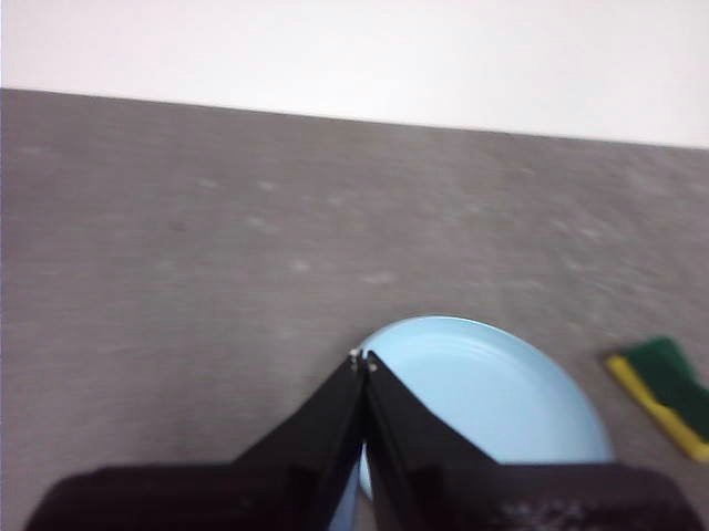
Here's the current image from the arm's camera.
If the robot kept only the right half of the image, would the part of the plate at 491,386 still be visible?
Yes
Would lifting the plate at 491,386 straight up in the picture leave it on the left side of the image?
No
